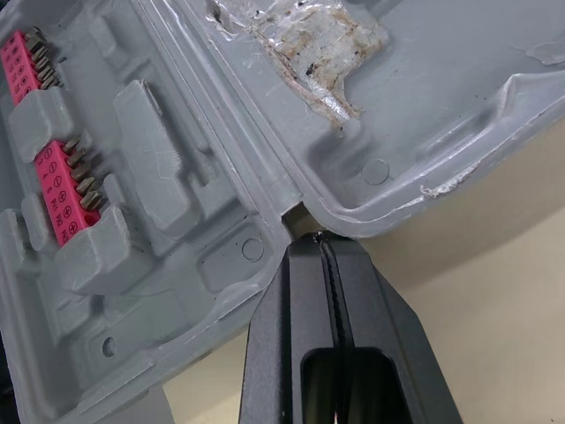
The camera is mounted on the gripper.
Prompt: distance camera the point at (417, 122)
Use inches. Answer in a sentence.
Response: The point at (417, 122) has a depth from the camera of 4.0 in.

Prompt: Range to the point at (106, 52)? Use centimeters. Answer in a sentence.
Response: The distance from the camera to the point at (106, 52) is 16.0 cm.

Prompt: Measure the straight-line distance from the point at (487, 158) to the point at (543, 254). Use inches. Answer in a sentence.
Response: The distance separating the point at (487, 158) and the point at (543, 254) is roughly 1.3 in.

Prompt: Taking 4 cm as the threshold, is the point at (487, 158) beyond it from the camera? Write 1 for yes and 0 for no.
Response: 1

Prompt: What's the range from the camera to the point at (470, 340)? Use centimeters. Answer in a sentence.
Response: The range from the camera to the point at (470, 340) is 9.0 cm.

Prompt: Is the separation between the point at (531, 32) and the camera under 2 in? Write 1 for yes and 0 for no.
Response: 0

